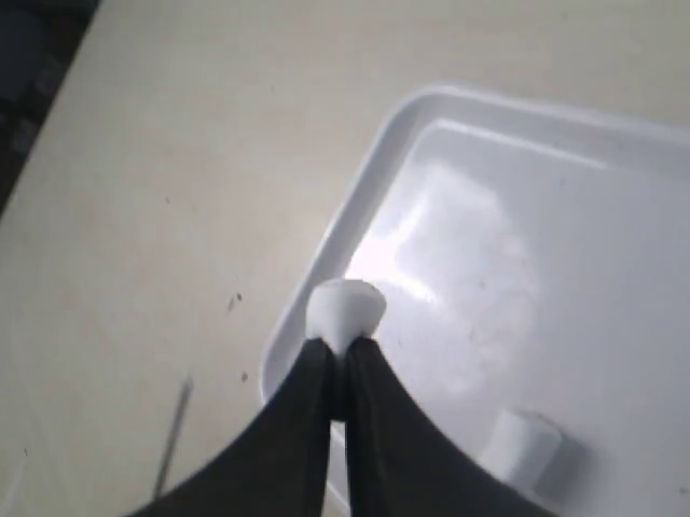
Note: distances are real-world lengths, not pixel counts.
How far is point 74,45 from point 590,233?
167.2cm

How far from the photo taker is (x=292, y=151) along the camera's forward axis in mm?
329

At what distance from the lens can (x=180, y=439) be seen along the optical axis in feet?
1.07

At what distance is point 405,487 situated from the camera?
0.07 meters

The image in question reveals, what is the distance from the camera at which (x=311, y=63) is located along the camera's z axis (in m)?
0.34

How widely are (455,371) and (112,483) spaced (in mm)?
276

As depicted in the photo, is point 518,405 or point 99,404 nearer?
point 518,405

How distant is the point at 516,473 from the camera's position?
0.19 metres

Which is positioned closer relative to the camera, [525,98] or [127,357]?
[525,98]

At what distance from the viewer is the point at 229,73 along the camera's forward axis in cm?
41.1

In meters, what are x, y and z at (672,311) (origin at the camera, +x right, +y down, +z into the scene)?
(0.103, 0.024, 0.169)

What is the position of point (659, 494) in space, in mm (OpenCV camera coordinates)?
(94, 77, 159)

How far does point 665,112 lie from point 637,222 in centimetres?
4.1

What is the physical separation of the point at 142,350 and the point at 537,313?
0.954 ft

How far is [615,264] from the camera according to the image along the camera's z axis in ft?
0.60

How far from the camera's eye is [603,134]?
0.20m

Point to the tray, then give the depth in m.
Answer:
[562,260], 0.197 m
